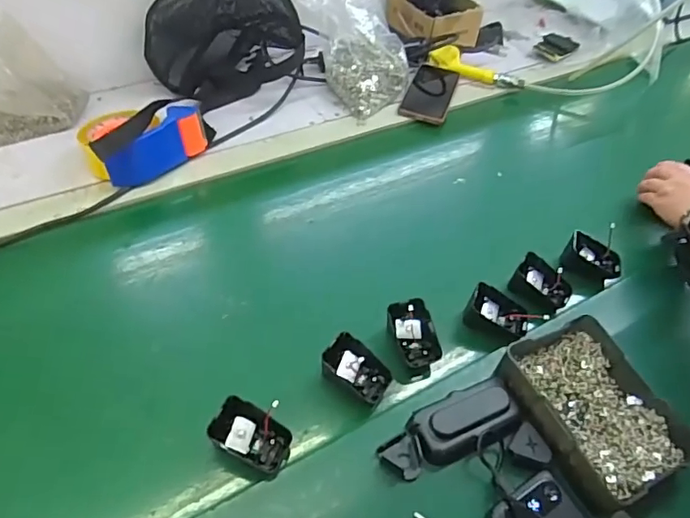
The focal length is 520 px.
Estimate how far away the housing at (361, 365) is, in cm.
51.1
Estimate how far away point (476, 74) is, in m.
0.929
